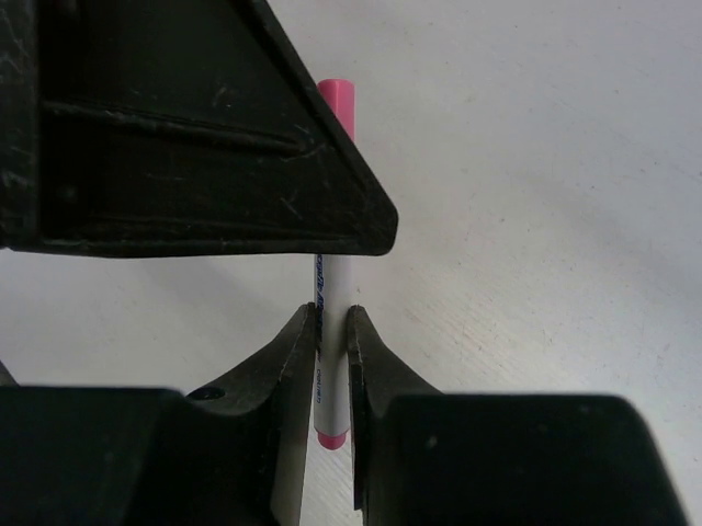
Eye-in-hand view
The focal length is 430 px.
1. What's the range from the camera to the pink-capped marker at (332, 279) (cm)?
~13.8 cm
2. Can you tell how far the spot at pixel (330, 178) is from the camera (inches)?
~4.0 in
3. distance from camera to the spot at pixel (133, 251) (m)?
~0.080 m
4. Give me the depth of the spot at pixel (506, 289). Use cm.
~25.7 cm
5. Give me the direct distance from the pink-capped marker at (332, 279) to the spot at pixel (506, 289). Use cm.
~15.5 cm
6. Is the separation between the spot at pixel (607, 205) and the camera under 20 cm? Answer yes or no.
No
